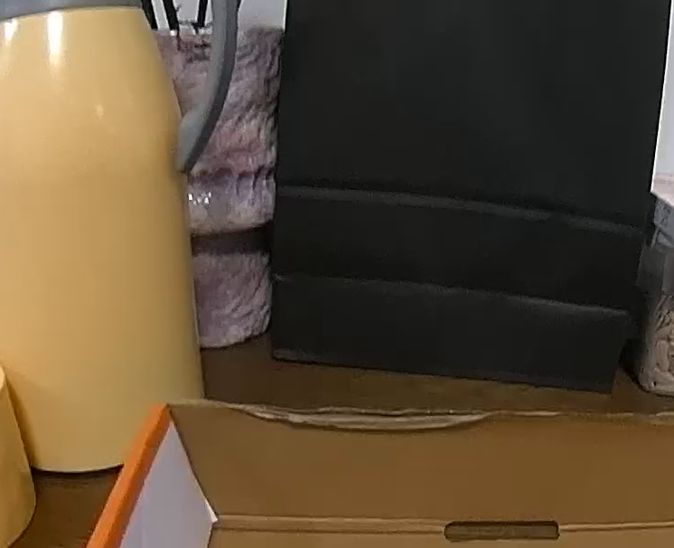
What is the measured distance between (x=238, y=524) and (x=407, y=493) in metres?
0.08

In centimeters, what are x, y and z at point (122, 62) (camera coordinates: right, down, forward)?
(-10.9, -11.2, 32.3)

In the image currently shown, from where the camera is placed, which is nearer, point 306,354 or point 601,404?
point 601,404

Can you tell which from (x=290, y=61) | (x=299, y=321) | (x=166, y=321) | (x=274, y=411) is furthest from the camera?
(x=299, y=321)

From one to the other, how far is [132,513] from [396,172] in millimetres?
295

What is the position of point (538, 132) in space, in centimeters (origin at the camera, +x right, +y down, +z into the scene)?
(12.8, -9.6, 42.0)

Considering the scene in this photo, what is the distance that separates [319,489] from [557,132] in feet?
0.89

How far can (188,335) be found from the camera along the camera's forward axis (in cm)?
39.3

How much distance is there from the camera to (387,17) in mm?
423

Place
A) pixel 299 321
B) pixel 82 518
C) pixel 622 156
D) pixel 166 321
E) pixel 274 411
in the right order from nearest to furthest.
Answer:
1. pixel 274 411
2. pixel 82 518
3. pixel 166 321
4. pixel 622 156
5. pixel 299 321

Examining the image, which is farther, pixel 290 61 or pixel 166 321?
pixel 290 61

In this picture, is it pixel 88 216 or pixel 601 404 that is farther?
pixel 601 404

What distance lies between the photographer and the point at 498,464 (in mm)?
296

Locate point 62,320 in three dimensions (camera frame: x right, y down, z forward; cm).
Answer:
(-14.2, 1.9, 32.7)

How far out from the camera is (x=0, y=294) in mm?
321

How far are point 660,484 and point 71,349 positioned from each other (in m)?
0.31

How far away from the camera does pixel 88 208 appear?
31.9 cm

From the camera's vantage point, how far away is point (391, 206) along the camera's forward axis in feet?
1.49

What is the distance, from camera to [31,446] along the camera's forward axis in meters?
0.34

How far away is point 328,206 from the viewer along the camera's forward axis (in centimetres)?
46.2

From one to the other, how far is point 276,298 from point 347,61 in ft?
0.57

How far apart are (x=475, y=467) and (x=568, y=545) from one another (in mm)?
65

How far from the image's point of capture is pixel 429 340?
1.545ft
